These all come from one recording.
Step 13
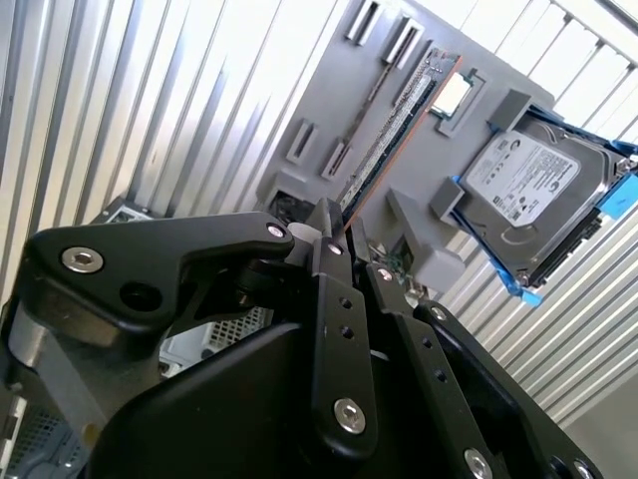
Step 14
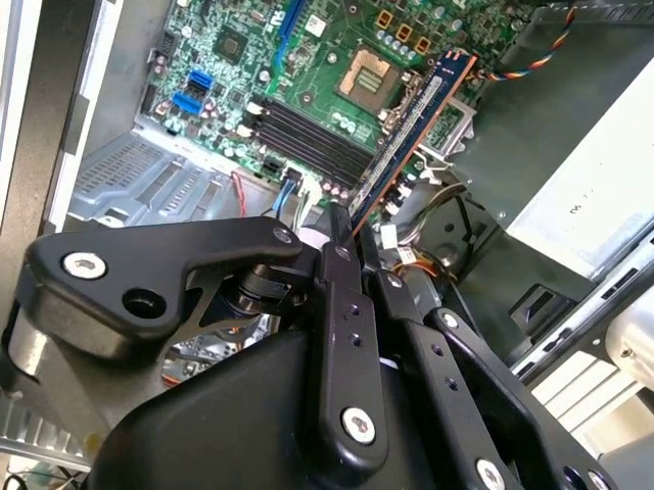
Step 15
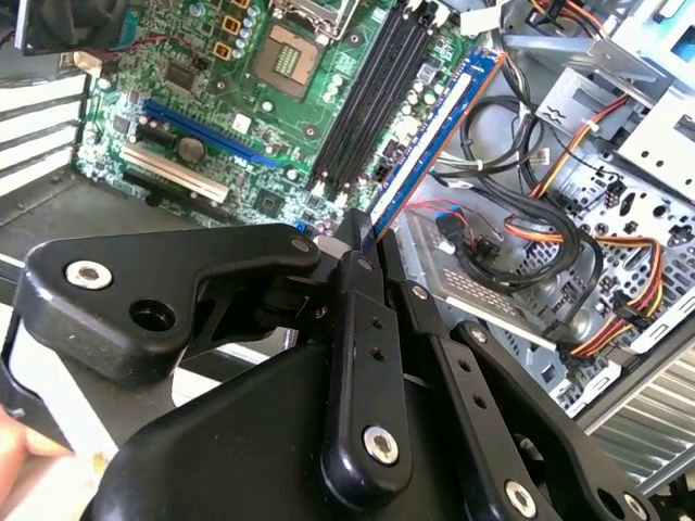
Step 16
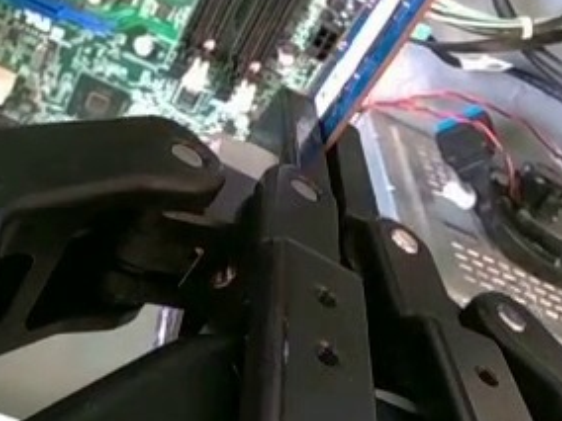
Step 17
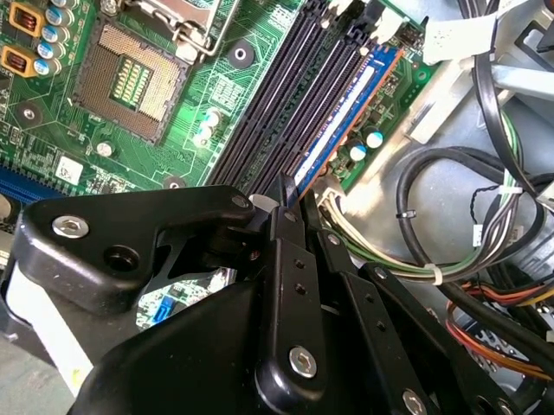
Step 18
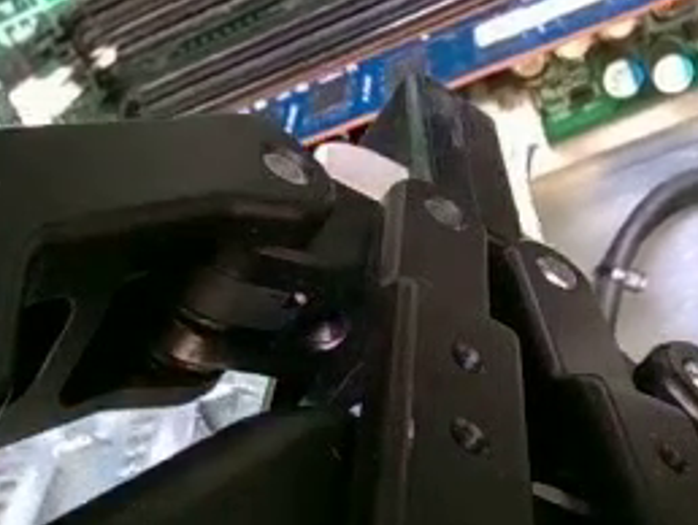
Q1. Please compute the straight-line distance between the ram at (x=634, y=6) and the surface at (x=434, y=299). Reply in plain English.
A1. The vector from the ram at (x=634, y=6) to the surface at (x=434, y=299) has a length of 3.5 inches.

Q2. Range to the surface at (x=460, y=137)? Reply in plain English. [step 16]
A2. The estimated depth of the surface at (x=460, y=137) from the camera is 12.3 inches.

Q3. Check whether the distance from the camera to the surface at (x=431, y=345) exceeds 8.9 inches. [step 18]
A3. no

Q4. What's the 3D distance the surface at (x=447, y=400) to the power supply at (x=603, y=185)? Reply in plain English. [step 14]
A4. The surface at (x=447, y=400) and the power supply at (x=603, y=185) sit about 8.7 inches from each other.

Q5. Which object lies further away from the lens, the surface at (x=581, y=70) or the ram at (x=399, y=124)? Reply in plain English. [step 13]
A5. For the surface at (x=581, y=70) versus the ram at (x=399, y=124), the deeper object is the surface at (x=581, y=70).

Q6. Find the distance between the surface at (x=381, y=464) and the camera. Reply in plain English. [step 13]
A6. The camera's distance to the surface at (x=381, y=464) comes out to 2.6 inches.

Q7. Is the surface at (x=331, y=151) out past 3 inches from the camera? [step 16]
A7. yes

